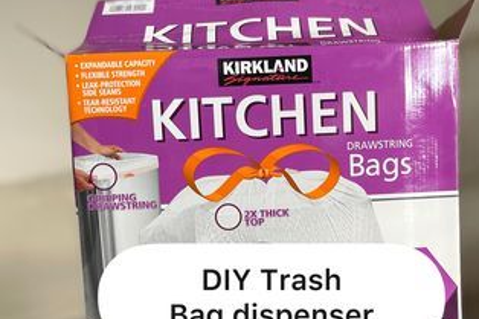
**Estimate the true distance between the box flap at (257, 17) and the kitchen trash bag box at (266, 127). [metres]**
0.104 metres.

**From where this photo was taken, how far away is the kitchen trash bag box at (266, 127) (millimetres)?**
731 millimetres.

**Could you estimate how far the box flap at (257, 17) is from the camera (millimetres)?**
792 millimetres.

